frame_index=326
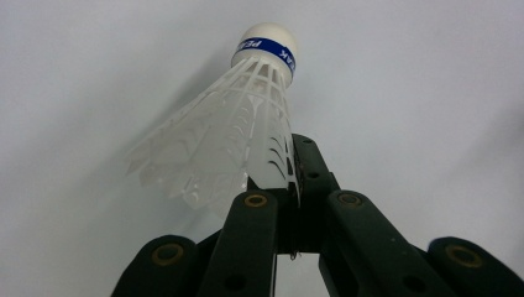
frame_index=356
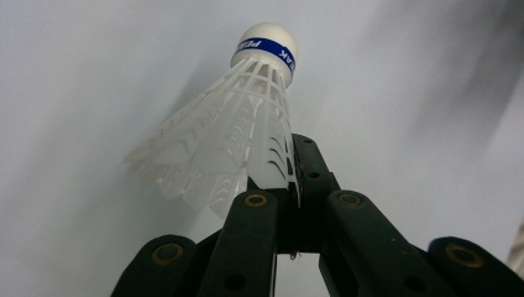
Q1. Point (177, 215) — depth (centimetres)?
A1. 18.0 centimetres or so.

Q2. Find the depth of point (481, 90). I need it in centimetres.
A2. Roughly 21.2 centimetres from the viewpoint.

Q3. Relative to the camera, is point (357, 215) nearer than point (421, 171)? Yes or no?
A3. Yes

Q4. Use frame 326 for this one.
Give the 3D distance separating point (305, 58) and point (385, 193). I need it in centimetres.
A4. ~10.3 centimetres

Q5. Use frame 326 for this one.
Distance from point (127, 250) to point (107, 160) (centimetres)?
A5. The distance is about 5.5 centimetres.

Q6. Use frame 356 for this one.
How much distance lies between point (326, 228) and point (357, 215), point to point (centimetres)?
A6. About 1.2 centimetres, straight-line.

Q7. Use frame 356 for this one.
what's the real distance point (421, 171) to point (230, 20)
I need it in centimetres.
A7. Around 18.0 centimetres.

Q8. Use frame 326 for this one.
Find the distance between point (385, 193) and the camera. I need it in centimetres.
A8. 17.5 centimetres from the camera.

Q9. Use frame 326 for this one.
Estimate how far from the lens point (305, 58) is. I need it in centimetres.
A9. I'd say 17.6 centimetres.

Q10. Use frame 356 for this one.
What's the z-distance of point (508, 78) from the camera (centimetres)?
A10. Depth: 21.5 centimetres.

